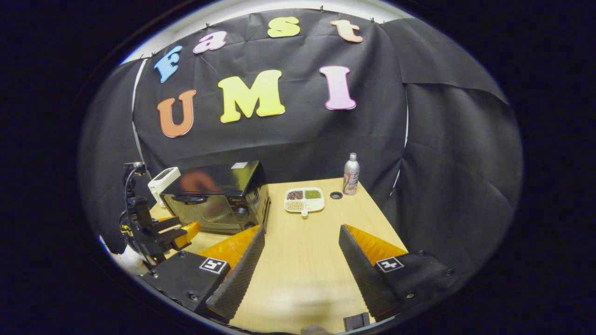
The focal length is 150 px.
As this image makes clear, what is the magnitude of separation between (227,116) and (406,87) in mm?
1044

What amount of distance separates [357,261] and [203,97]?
93.4 cm

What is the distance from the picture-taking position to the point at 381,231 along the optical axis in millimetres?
391

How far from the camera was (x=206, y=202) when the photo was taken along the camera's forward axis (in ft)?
1.15

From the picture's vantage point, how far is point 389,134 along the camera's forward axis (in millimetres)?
716

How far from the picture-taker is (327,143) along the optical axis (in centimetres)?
73.9

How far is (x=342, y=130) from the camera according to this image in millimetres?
712

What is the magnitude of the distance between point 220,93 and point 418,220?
53.61 inches

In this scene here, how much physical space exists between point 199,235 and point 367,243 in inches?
22.24

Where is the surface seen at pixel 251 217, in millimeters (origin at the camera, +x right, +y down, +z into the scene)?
(-132, 143, 372)

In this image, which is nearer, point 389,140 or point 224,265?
point 224,265

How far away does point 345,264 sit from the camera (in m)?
0.31

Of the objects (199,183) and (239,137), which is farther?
(239,137)

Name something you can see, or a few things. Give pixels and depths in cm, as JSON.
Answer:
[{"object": "food tray", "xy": [305, 200], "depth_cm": 57.4}]

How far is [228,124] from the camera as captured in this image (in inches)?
26.68

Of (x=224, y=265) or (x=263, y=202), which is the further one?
(x=263, y=202)

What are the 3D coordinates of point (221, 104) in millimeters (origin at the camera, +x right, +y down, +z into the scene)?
(-412, -394, 630)

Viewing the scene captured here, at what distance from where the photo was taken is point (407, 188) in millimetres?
734
